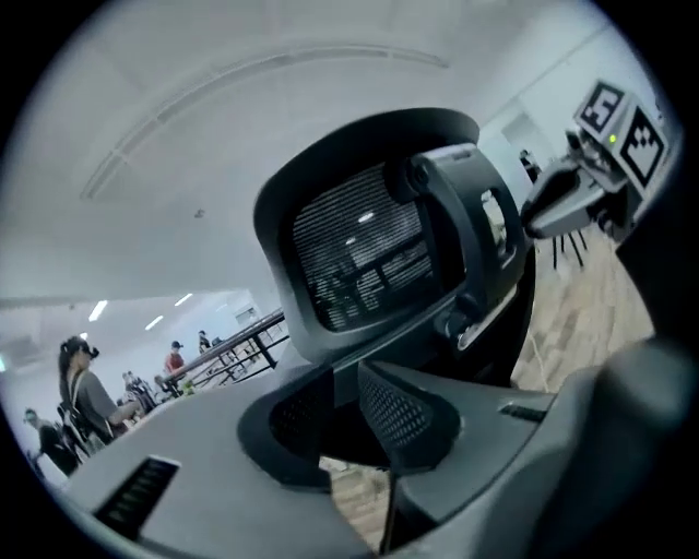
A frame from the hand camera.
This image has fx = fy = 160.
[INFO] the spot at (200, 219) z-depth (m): 2.06
